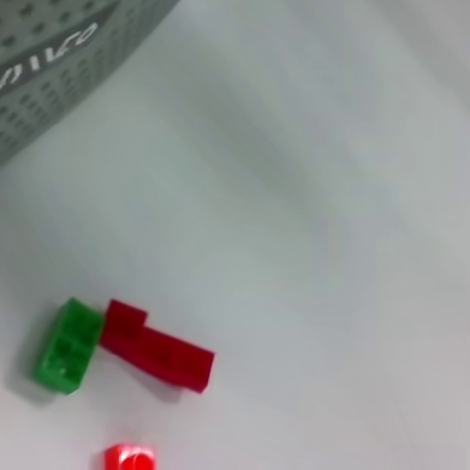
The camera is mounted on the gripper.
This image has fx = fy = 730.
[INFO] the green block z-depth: 26.4 cm
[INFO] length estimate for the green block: 3.3 cm
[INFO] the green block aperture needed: 1.8 cm
